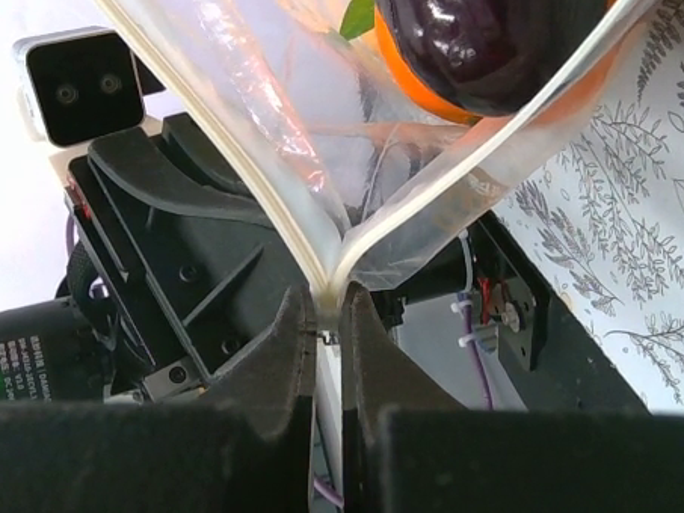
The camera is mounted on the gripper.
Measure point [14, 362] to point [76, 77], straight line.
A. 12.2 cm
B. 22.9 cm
A
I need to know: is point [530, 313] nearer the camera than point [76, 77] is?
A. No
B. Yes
A
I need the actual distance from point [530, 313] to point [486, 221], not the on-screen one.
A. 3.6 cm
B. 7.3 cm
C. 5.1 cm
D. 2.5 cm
B
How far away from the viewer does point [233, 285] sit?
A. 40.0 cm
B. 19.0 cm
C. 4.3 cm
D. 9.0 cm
B
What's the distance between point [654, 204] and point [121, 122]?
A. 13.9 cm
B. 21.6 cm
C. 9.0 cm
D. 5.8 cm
B
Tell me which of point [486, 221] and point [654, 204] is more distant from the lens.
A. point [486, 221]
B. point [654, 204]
A
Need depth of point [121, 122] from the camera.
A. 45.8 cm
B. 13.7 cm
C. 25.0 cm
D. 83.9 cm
C
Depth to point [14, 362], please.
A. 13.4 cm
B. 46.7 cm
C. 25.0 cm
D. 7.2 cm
C
